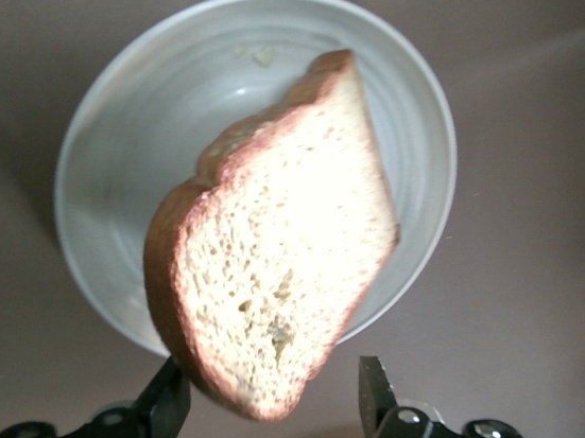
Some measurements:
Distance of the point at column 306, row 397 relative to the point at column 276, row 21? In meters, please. 0.260m
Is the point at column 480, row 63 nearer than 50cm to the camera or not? Yes
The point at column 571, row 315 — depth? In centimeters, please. 38.0cm
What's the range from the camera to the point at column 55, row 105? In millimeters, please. 179mm
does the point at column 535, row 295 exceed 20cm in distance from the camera Yes
